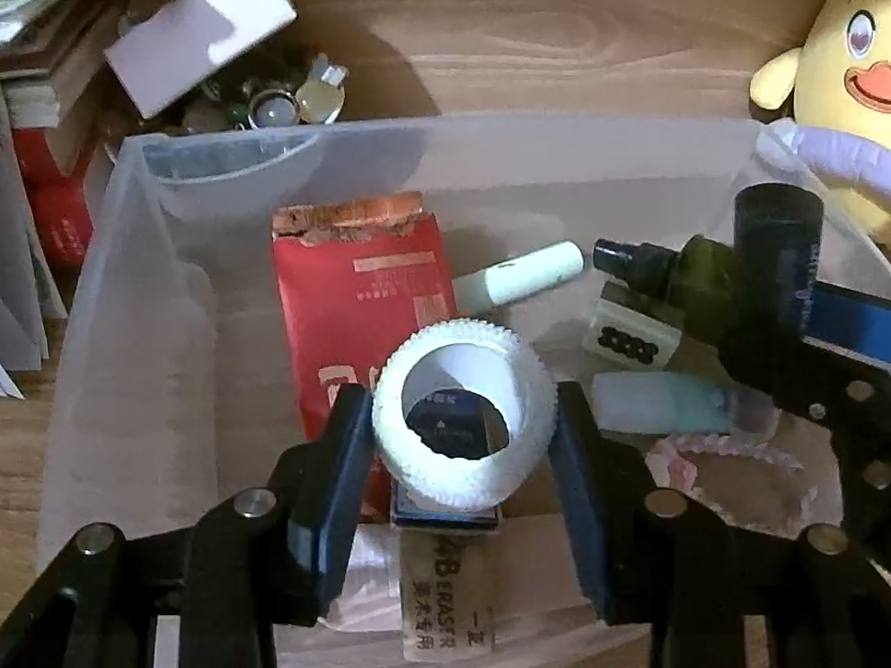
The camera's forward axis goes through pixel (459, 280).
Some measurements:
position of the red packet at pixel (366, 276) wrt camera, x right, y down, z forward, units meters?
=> [-0.030, 0.005, 0.170]
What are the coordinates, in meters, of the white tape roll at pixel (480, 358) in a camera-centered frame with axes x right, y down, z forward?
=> [0.004, 0.021, 0.118]
